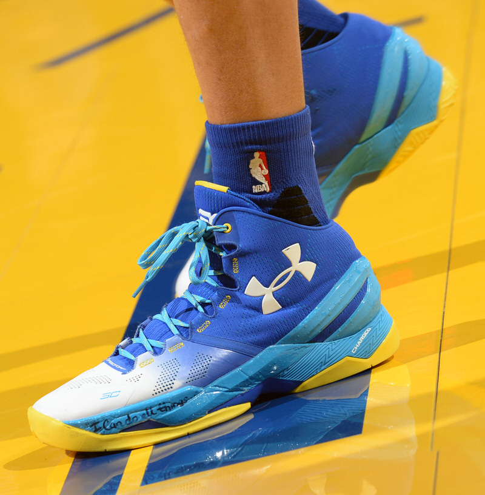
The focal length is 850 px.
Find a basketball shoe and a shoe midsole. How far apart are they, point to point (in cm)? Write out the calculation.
Basketball shoe: pixel (228, 330), depth ≈ 68.9 cm
Shoe midsole: pixel (270, 358), depth ≈ 68.7 cm
Difference across the image ≈ 4.1 cm
Depth difference = 68.9 − 68.7 = 0.2 cm
Distance = √(difference across the image² + depth difference²) = √(4.1² + 0.2²) = 4.1 cm
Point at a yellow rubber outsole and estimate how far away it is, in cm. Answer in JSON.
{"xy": [161, 435], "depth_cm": 67.1}
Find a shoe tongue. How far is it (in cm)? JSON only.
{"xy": [181, 306], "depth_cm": 71.4}
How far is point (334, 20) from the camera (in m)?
0.898
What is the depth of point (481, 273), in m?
0.806
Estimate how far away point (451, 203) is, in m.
0.961
